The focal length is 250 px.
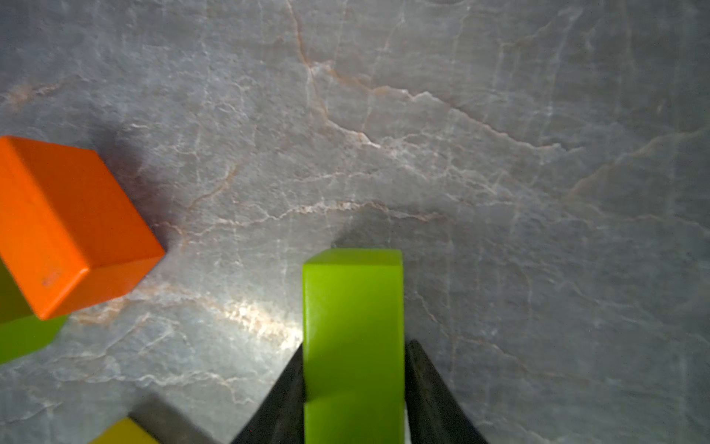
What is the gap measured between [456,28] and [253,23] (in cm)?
8.4

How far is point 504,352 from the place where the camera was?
93mm

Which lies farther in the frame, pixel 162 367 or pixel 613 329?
pixel 162 367

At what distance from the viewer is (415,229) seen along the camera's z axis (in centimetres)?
9.8

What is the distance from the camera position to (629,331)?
87mm

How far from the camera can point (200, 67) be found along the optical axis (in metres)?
0.11

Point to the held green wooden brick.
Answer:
(353,307)

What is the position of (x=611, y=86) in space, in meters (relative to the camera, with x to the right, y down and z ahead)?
(0.090, -0.043, 0.087)

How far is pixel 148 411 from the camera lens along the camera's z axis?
11.8 cm

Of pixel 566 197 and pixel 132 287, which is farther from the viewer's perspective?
pixel 132 287

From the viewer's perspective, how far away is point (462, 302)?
0.10m

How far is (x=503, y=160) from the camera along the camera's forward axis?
0.09 metres

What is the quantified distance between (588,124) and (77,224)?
0.19 meters

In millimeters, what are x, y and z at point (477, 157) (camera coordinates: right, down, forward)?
(46, -21, 94)

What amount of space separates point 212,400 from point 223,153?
10.4 cm

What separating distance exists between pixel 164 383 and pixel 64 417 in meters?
0.06

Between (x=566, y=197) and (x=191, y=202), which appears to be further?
(x=191, y=202)

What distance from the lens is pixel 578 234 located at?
8.9 centimetres
